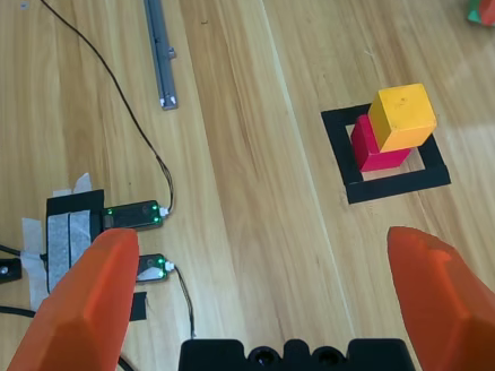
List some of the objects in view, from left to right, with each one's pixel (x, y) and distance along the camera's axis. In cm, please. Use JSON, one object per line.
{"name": "black square frame", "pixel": [336, 122], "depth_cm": 44.8}
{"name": "red cube", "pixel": [368, 157], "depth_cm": 40.1}
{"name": "yellow cube", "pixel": [400, 117], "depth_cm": 35.6}

